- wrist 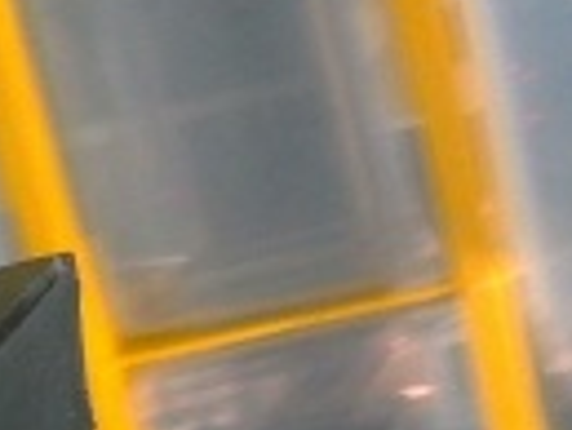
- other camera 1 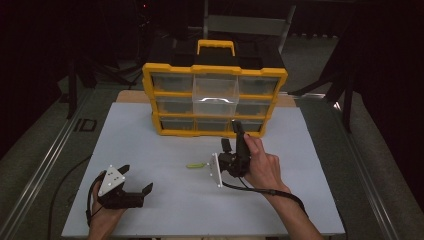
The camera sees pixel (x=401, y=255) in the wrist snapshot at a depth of 21.8 centimetres.
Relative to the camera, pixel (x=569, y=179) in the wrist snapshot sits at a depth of 21.9 centimetres.
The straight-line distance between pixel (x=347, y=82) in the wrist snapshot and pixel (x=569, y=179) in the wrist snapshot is 5.6 centimetres.
